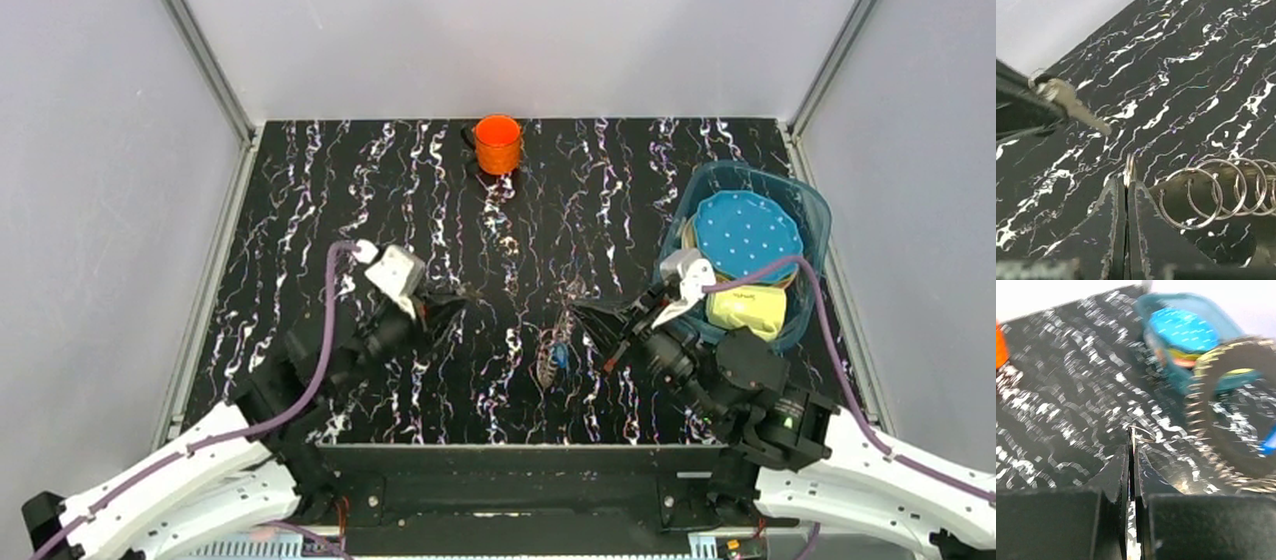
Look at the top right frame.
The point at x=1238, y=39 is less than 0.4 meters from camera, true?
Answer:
no
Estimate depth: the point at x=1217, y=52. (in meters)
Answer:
0.698
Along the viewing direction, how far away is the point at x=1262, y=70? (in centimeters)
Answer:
63.8
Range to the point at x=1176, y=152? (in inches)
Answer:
22.8
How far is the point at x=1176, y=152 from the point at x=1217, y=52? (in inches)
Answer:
8.3
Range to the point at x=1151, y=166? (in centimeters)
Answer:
57.6
